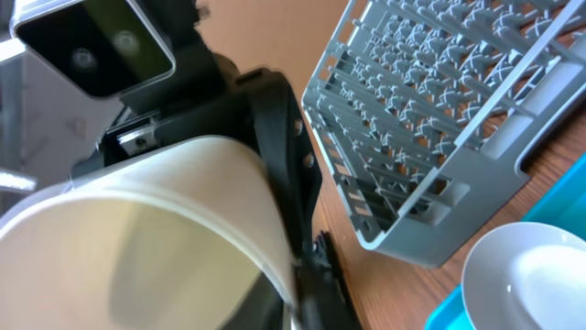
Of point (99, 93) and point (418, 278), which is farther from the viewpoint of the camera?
point (418, 278)

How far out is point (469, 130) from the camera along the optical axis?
0.278 meters

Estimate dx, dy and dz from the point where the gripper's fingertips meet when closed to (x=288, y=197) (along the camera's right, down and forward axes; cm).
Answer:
(0.0, -2.3, 1.3)

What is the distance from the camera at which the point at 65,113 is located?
2.635m

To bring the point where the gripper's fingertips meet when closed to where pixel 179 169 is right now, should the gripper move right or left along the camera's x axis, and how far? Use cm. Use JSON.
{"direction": "left", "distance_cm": 2.9}

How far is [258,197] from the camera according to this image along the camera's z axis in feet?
0.312

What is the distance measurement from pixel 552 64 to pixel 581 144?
88mm

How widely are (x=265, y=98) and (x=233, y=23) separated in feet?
2.300

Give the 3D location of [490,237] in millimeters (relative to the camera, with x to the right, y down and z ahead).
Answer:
(194, 72, 286)

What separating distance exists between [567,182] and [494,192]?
60 mm

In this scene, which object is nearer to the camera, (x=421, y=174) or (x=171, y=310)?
(x=171, y=310)

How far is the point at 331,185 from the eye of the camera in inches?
27.25

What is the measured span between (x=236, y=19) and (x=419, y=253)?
669 millimetres

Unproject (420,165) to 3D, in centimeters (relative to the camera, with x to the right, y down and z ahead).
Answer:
(19.3, 0.3, 44.0)

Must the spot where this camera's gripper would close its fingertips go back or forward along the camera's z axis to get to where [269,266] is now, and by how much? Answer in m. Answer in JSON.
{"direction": "back", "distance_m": 0.021}

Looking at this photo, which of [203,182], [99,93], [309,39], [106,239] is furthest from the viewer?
[309,39]

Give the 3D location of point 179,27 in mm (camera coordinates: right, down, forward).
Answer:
(-47, -57, 123)

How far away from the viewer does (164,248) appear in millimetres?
114

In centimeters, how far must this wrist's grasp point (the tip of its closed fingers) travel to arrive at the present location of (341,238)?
52.0

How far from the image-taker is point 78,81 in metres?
0.123

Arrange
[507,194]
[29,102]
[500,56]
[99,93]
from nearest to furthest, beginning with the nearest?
[99,93], [507,194], [500,56], [29,102]

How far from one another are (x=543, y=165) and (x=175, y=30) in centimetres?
36.6

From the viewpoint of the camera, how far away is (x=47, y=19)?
4.01 inches

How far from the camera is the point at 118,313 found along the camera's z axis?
98 millimetres

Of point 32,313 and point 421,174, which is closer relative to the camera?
point 32,313

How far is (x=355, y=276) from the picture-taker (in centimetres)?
52.0

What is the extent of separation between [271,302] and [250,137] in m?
0.100
